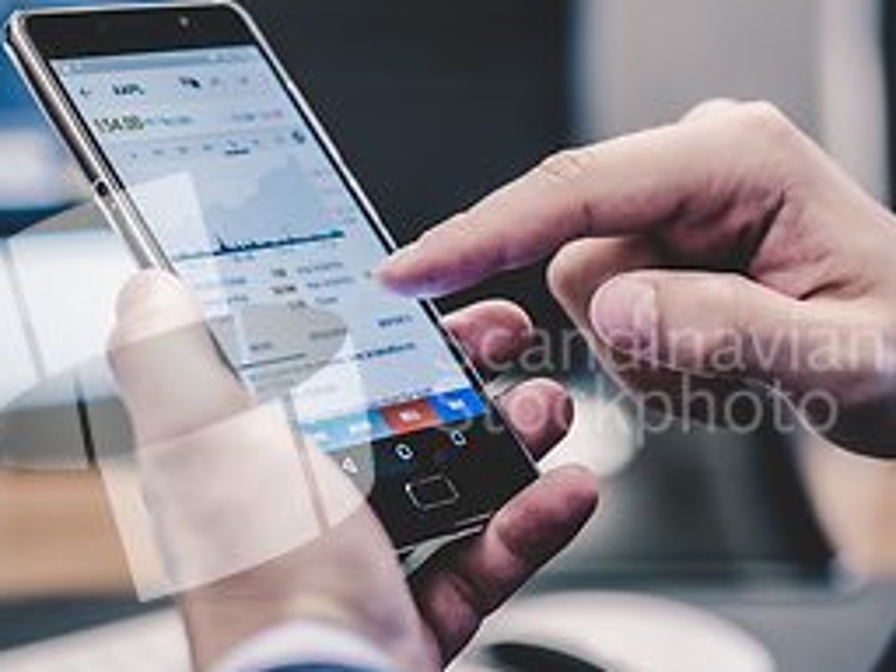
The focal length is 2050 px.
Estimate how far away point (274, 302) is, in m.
0.526
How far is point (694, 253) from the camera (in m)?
0.557
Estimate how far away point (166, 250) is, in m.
0.515
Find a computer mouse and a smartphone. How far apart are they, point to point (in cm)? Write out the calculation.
Computer mouse: at (642, 645), depth: about 62.9 cm
Smartphone: at (271, 246), depth: about 53.8 cm
Difference in the image plane: about 16.2 cm
Depth difference = 62.9 - 53.8 = 9.1 cm
Distance = sqrt(difference in the image plane^2 + depth difference^2) = sqrt(16.2^2 + 9.1^2) = 18.6 cm
